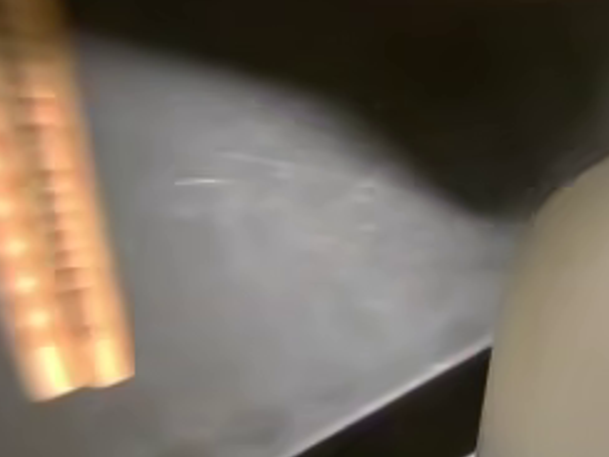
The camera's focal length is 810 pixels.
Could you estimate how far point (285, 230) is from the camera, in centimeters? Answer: 15
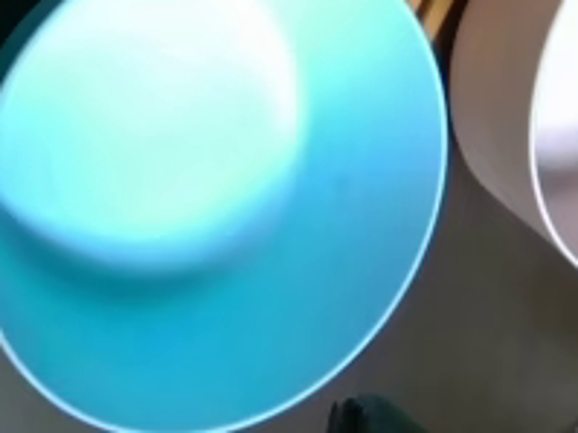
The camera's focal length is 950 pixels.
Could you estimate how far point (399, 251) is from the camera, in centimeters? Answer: 25
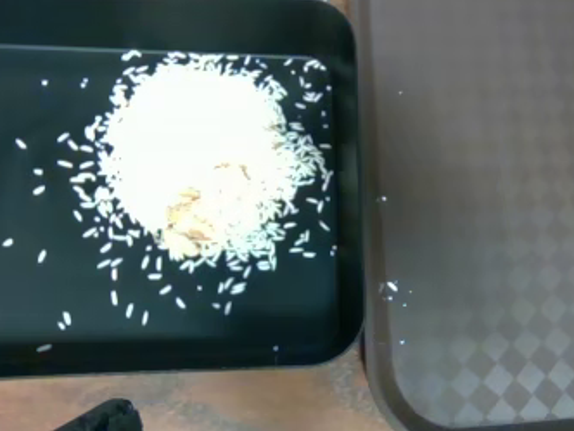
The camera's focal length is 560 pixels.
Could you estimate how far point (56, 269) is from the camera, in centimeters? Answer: 30
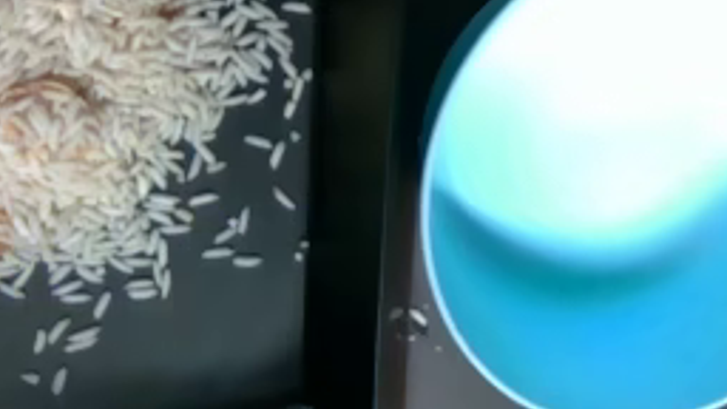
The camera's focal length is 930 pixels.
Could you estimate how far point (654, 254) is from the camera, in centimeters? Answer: 25
